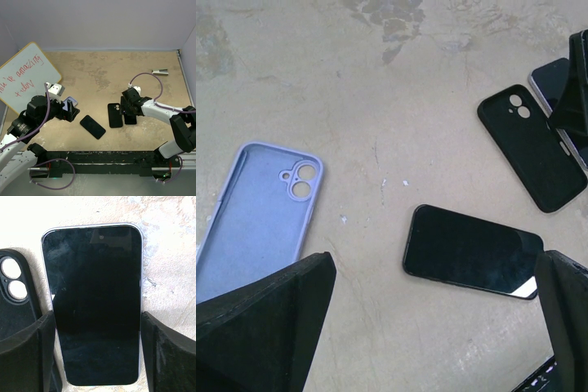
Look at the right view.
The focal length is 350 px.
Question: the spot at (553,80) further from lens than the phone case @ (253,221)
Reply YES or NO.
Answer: YES.

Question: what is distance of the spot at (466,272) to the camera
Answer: I'd estimate 33.8 centimetres.

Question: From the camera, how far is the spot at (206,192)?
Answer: It's roughly 33.7 centimetres from the lens.

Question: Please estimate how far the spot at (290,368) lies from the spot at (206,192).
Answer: Estimated: 26.2 centimetres.

